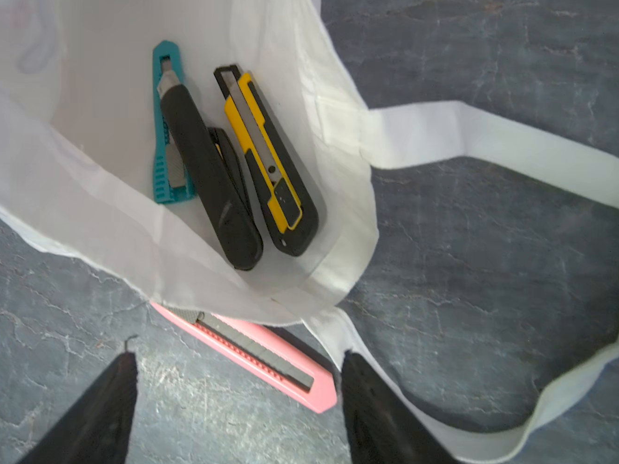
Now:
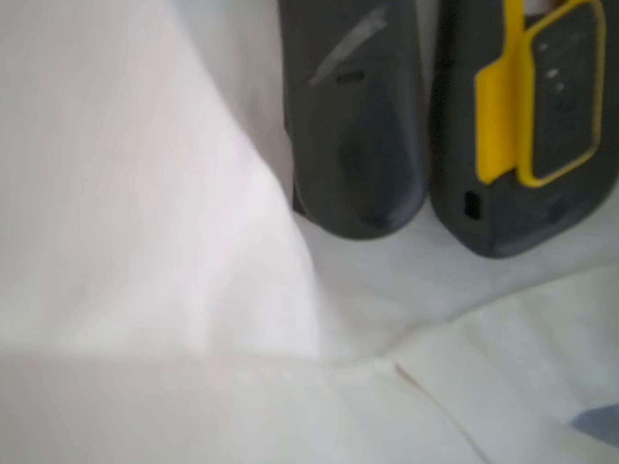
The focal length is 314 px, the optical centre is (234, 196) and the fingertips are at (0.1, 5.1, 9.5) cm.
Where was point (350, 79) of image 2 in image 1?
[227, 223]
